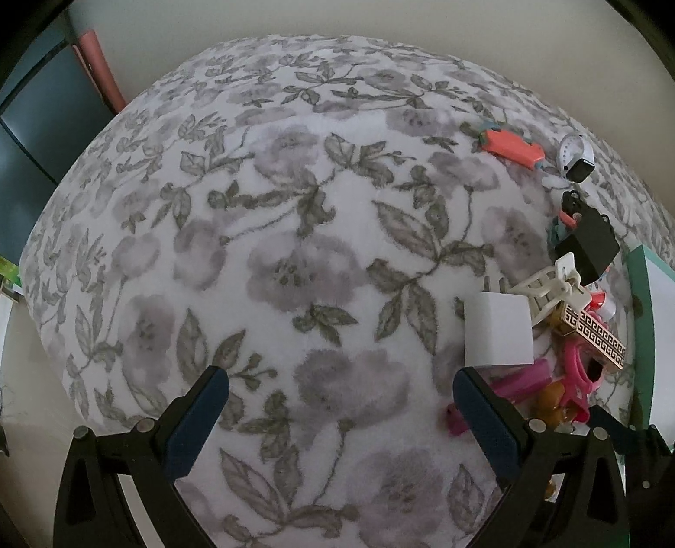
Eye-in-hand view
Operator: From where this photo was taken, how far away is point (348, 349) (cm)? Number only.
Robot: 14.7
Operator: From where this photo was taken, how far away is point (474, 221) (cm)? Number only.
Robot: 17.8
Operator: From where this photo was taken, how far away is point (198, 96) (cm)? Number only.
Robot: 28.6
Operator: From where this photo was taken, how far away is point (432, 116) (cm)? Number only.
Robot: 21.9
Operator: From where this photo was taken, how far away is point (453, 200) (cm)? Number only.
Robot: 18.6
Operator: From where this photo was taken, how far away is point (382, 344) (cm)? Number only.
Robot: 14.7
Operator: I need to know: is point (492, 111) over 40 centimetres from the camera?
Robot: Nope
